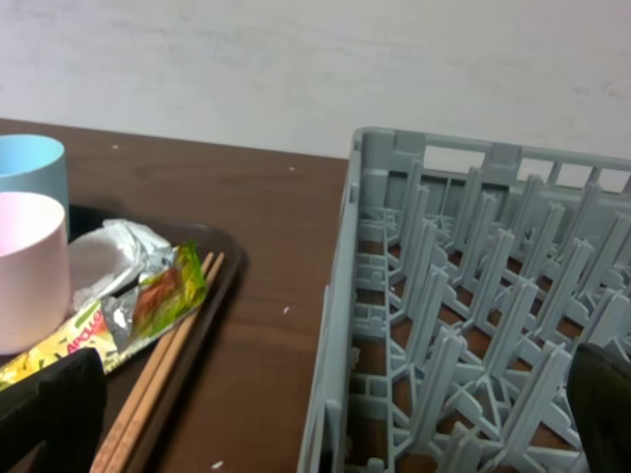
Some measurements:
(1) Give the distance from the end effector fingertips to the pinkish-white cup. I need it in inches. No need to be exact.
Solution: The gap is 9 inches.
